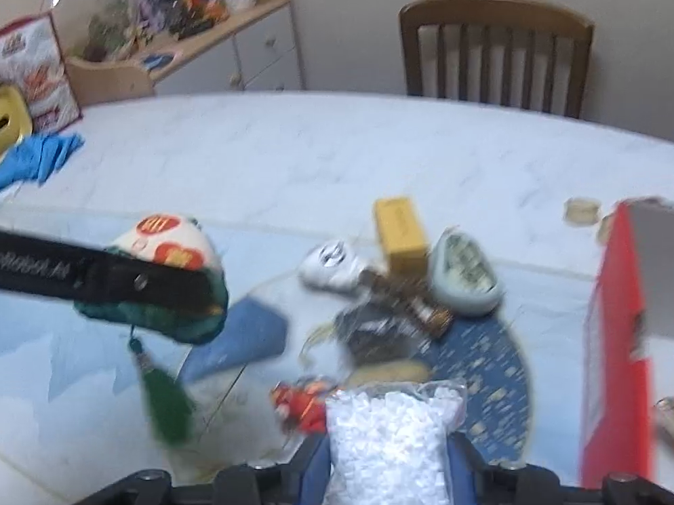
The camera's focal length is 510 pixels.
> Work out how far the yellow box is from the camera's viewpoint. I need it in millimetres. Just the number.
385
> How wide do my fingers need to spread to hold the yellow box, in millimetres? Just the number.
35
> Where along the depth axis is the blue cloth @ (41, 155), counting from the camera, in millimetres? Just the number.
599
